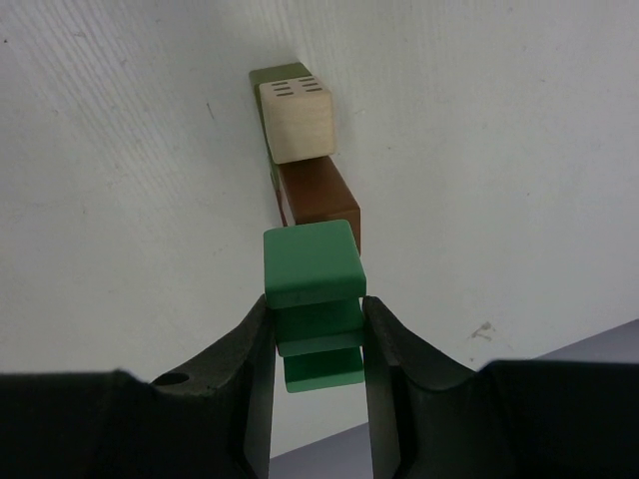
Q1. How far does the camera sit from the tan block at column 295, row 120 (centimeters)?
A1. around 16.6 centimeters

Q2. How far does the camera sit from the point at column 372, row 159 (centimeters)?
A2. around 25.1 centimeters

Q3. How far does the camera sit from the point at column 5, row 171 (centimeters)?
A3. around 20.5 centimeters

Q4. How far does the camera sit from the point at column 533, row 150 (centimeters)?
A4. around 27.6 centimeters

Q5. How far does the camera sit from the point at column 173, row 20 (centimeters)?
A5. around 18.4 centimeters

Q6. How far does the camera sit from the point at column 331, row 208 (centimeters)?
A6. around 15.9 centimeters

